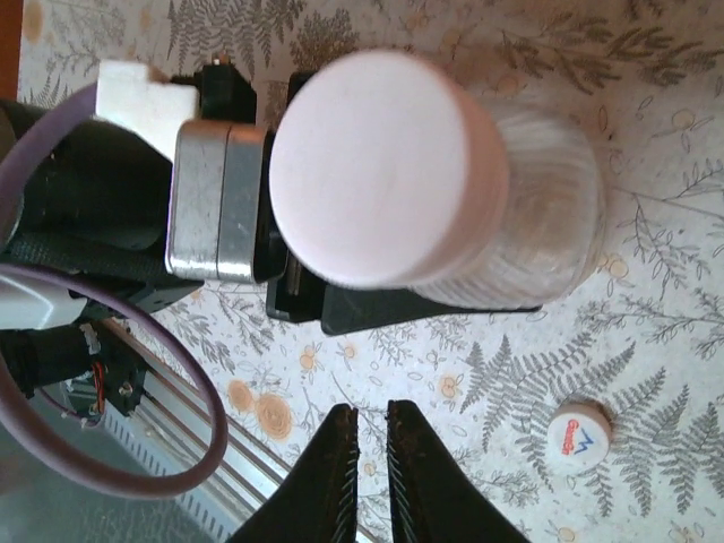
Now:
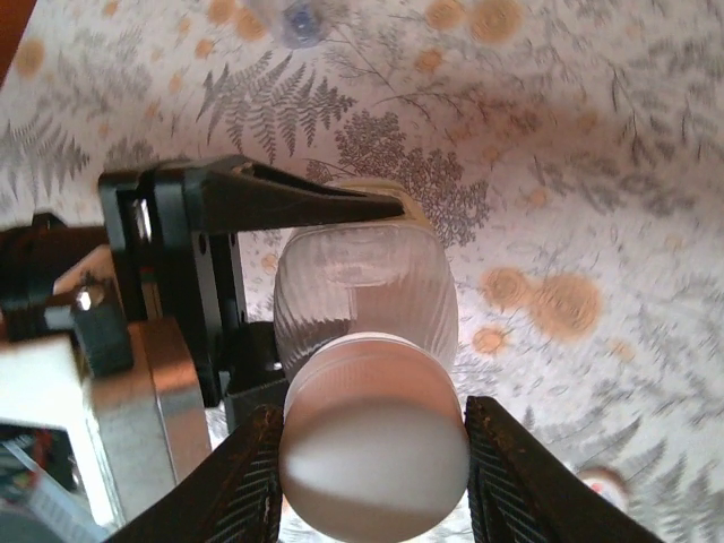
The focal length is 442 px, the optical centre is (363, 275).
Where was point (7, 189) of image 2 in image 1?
hidden
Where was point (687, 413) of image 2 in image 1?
[694, 338]
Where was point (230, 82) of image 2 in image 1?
[189, 8]
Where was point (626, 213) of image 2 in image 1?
[619, 90]
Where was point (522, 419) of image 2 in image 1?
[498, 348]
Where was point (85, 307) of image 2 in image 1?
moved
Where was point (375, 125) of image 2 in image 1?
[327, 27]
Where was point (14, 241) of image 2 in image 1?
moved
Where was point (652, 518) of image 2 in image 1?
[644, 458]
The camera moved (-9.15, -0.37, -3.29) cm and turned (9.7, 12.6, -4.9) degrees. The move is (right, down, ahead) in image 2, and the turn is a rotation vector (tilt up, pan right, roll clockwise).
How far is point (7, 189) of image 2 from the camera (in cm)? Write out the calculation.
In image 1: hidden, so can't triangulate
Estimated depth ≈ 48.6 cm
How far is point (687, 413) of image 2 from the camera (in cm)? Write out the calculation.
In image 1: (694, 338)
Lens distortion: small
Without the rotation = (694, 338) rotated by (-9.7, -12.6, 4.9) degrees = (563, 426)
Parallax in x = 563 - 687 = -124 px
Pixels from centre = 563 - 363 = 200 px
Depth = (focal length × move right - pixels from centre × move ahead) / parallax = (442 × (-9.15) - 200 × (-3.29)) / (-124) = (-4044.3 - (-658)) / (-124) = -3386.3 / (-124) = 27.3 cm
